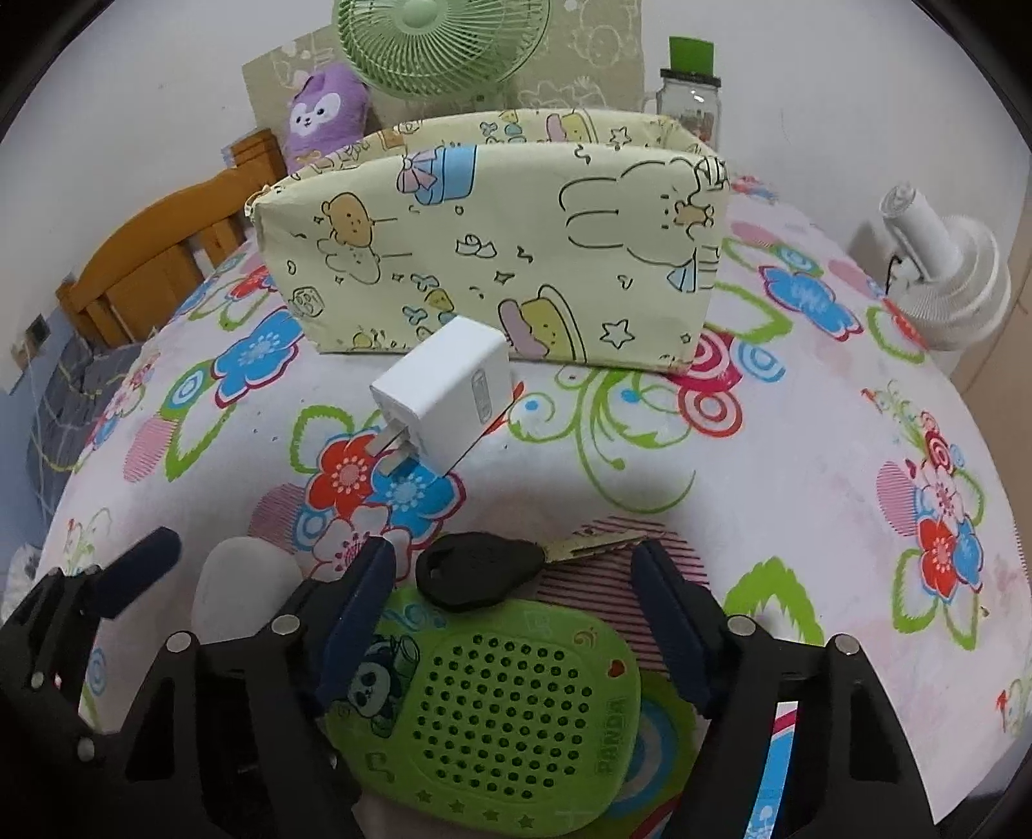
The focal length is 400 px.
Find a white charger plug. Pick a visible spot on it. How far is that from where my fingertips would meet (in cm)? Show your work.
Where the fingertips would meet: pixel (516, 552), depth ≈ 12.9 cm
White charger plug: pixel (438, 400), depth ≈ 12.4 cm
Ahead = object depth − fingertip depth = 12.4 − 12.9 = -0.5 cm
Right of the fingertips ≈ -2.5 cm
Down from the fingertips ≈ -5.0 cm
Distance = √(ahead² + right² + down²) = √((-0.5)² + (-2.5)² + (-5.0)²) = 5.6 cm
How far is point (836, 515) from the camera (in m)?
0.118
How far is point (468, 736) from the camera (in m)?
0.088
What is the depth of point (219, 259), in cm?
55.4
